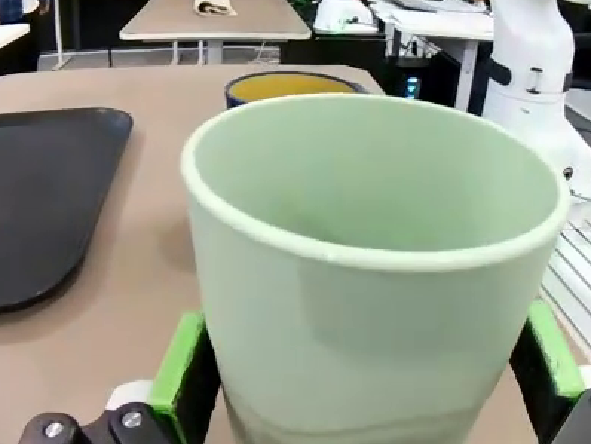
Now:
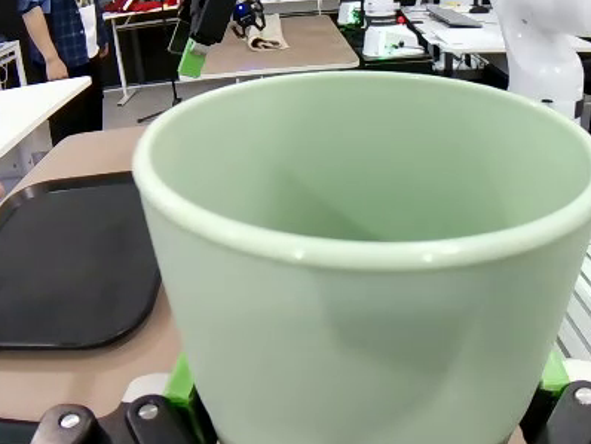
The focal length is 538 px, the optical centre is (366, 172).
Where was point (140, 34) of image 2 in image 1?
[81, 0]
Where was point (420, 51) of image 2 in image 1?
[375, 29]
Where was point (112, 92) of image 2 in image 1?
[47, 58]
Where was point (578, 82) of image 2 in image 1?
[569, 54]
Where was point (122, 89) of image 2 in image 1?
[58, 56]
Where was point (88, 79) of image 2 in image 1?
[25, 27]
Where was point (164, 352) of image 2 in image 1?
[97, 320]
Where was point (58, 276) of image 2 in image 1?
out of view
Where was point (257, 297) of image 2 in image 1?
on the gripper
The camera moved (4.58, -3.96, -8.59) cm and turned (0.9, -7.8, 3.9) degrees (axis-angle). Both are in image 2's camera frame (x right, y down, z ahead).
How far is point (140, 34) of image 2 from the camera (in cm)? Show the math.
Match in image 1: (81, 0)
Lens distortion: too large to triangulate
Depth: about 438.4 cm
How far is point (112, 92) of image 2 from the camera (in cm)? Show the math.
Match in image 1: (47, 58)
Lens distortion: too large to triangulate
Depth: about 472.9 cm
